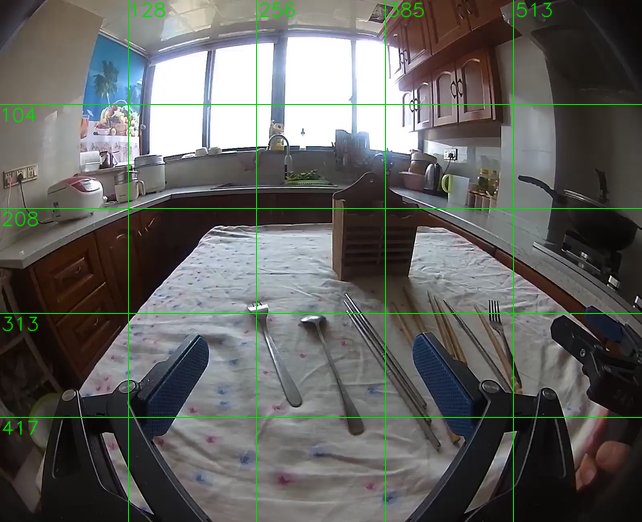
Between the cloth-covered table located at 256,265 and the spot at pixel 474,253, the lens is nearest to the cloth-covered table located at 256,265.
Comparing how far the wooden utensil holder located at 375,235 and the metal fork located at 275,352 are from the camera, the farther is the wooden utensil holder.
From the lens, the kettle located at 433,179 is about 143.8 centimeters away.
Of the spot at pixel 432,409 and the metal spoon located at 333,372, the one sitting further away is the metal spoon located at 333,372.
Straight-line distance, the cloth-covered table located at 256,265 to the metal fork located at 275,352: 24.8 centimeters.
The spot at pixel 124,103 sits 135.1 centimeters from the camera.
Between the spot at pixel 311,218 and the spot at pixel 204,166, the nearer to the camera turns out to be the spot at pixel 311,218.
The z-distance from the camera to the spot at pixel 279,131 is 179.8 centimeters.
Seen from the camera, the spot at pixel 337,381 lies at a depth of 22.4 centimeters.
